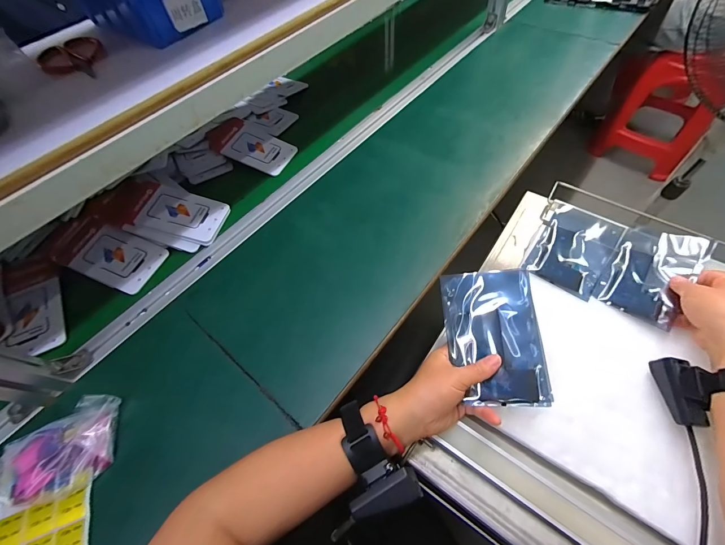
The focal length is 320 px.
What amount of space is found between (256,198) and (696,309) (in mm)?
645

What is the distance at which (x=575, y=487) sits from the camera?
1.135 feet

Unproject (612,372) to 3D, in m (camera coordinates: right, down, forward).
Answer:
(0.304, 0.121, 0.384)

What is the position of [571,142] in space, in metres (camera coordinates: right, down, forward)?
(1.147, -0.712, 1.733)

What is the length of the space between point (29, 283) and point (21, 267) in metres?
0.066

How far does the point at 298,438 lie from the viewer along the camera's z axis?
0.324 metres

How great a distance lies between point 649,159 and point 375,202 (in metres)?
1.597

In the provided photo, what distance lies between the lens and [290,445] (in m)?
0.319

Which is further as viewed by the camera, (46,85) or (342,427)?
(46,85)

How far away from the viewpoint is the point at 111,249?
0.500 m

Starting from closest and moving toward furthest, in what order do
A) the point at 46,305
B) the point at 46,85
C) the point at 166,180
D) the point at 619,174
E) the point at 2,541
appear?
the point at 2,541, the point at 46,85, the point at 46,305, the point at 166,180, the point at 619,174

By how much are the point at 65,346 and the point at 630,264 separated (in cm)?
81.5

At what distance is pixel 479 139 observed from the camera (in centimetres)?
64.3

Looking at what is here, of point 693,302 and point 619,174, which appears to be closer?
point 693,302

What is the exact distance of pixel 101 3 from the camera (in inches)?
16.55

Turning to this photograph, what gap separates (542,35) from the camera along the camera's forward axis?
85.3cm

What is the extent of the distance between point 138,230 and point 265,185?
221 mm

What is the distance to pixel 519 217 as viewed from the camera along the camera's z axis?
1.802 feet

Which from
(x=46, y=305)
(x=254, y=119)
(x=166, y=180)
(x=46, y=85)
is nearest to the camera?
(x=46, y=85)

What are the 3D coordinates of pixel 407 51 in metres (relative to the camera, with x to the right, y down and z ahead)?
(0.171, -0.827, 1.183)

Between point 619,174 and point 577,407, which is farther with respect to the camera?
point 619,174

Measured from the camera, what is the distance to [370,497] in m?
0.309

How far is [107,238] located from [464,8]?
1361 mm
